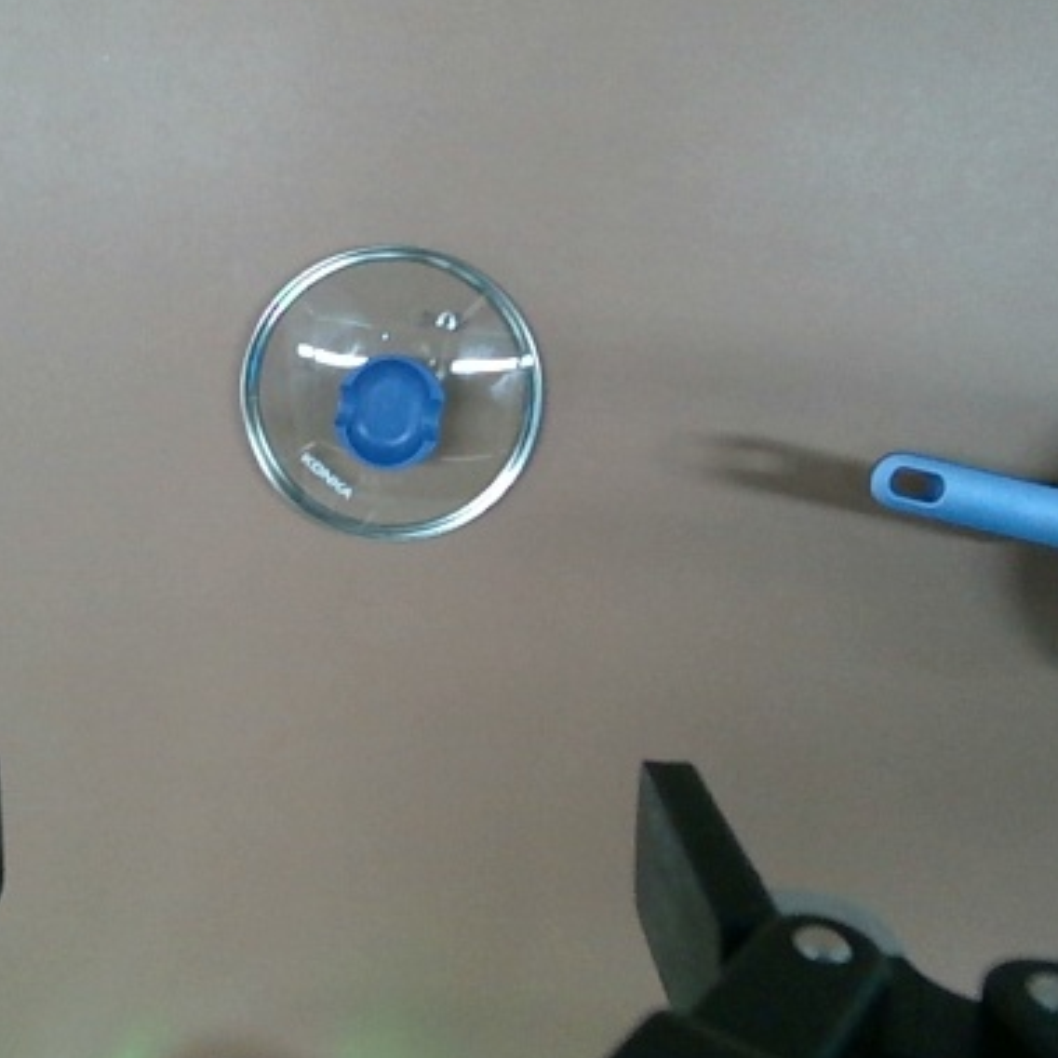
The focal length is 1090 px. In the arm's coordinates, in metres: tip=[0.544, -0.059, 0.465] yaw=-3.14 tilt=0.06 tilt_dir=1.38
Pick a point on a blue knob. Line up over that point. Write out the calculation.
Blue knob: at (389, 414)
Spot straight below the gripper: (378, 419)
Offset right in the image ≈ 0.006 m
Offset up in the image ≈ 0.002 m
Image right, in the arm's axes = (cos(yaw), sin(yaw)) = (cos(-3.14), sin(-3.14)) = (-1.000, -0.002)
Image up, in the arm's axes = (-sin(yaw), cos(yaw)) = (0.002, -1.000)
Move = offset right × image right + offset up × image up = 0.006 × (-1.000, -0.002) + 0.002 × (0.002, -1.000) = (-0.006, -0.002) m
New position = tip + move = (0.544, -0.059) + (-0.006, -0.002) = (0.538, -0.061) m
Distance to move = √((-0.006)² + (-0.002)²) = 0.006 m
Lined up before the move (within 0.02 m)? 0.006 < 0.02, so yes
